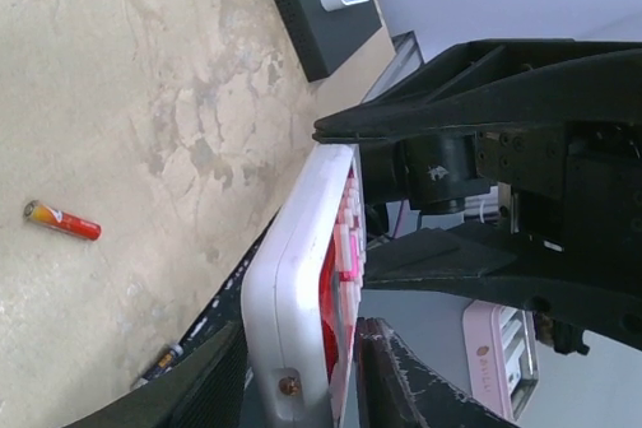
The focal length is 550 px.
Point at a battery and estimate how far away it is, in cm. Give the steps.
Pixel: (41, 214)
Opposite edges: (25, 207), (98, 236)
Span in the image = sqrt((98 - 25)^2 + (236 - 207)^2) = 79 px
Actual span: about 4.2 cm
Depth = focal length * actual span / span in the image = 550 * 4.2 / 79 = 29.2 cm
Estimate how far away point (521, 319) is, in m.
0.97
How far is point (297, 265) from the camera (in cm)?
11.4
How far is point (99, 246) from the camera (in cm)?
33.6
